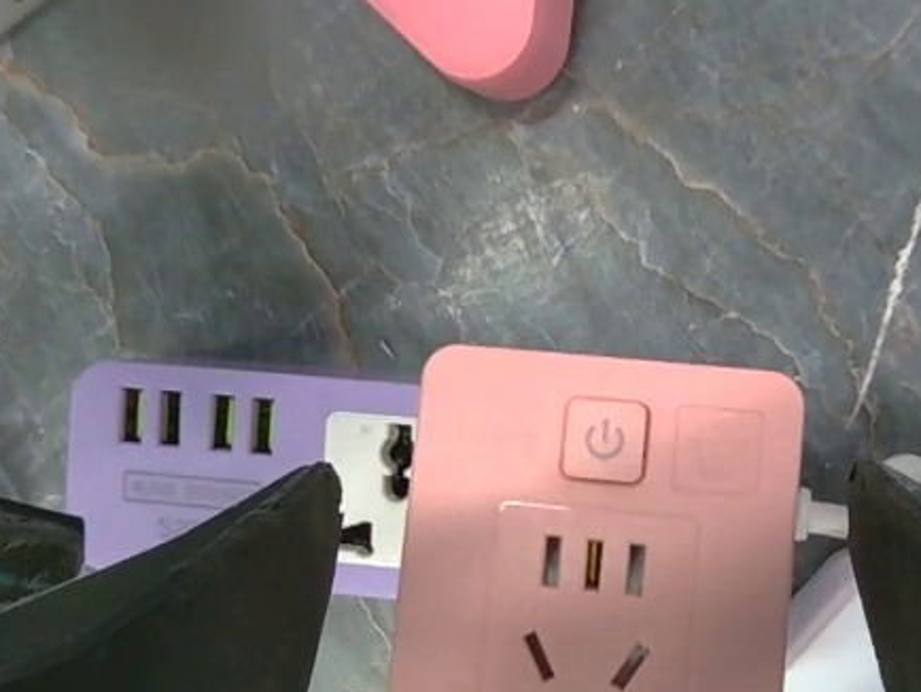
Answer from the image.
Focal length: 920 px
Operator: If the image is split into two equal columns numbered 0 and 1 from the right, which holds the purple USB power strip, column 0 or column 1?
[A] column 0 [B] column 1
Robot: B
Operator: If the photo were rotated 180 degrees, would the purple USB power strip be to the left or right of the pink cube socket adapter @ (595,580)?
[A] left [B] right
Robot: B
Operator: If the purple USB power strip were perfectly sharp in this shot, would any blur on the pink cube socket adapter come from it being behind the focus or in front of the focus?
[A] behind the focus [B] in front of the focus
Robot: B
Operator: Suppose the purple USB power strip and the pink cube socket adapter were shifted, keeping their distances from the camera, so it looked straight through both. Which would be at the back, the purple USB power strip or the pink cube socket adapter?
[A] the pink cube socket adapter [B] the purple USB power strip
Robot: B
